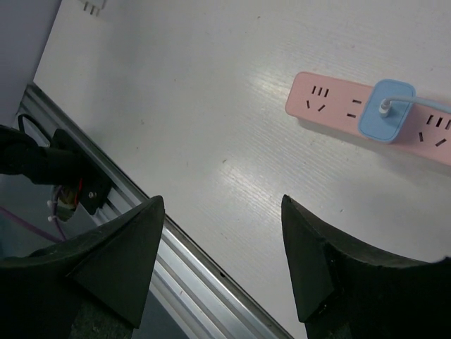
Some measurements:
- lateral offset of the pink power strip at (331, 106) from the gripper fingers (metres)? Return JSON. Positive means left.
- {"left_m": -0.097}
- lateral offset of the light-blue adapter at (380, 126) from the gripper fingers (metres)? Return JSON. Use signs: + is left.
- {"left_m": -0.111}
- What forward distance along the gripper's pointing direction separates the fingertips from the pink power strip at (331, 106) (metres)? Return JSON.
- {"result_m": 0.127}
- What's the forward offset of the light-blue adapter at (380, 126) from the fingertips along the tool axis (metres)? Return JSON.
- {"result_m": 0.068}
